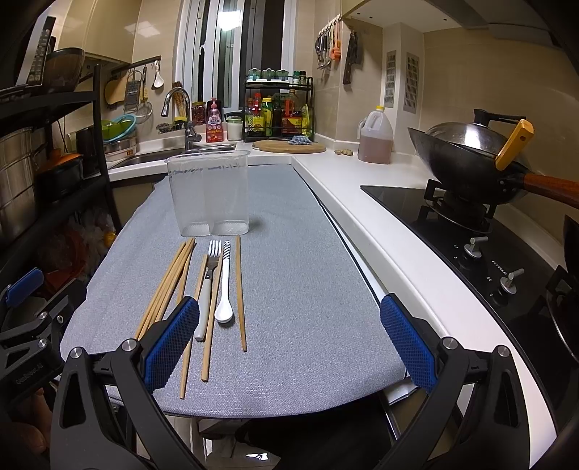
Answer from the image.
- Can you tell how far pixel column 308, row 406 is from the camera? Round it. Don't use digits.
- sixteen centimetres
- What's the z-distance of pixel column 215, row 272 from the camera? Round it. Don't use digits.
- thirty-three centimetres
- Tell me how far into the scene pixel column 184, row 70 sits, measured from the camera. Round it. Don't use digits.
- one hundred four centimetres
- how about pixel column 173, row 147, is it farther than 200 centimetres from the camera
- no
